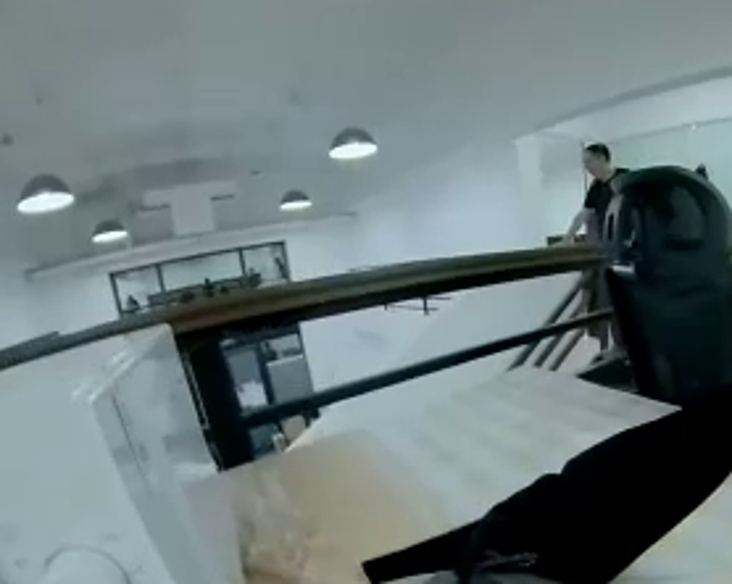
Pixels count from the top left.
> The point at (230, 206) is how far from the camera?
21.1ft
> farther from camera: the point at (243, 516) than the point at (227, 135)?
No
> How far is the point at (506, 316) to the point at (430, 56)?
10.4ft
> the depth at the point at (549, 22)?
9.6ft
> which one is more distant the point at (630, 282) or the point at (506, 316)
The point at (506, 316)
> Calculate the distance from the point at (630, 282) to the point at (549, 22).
10.8ft
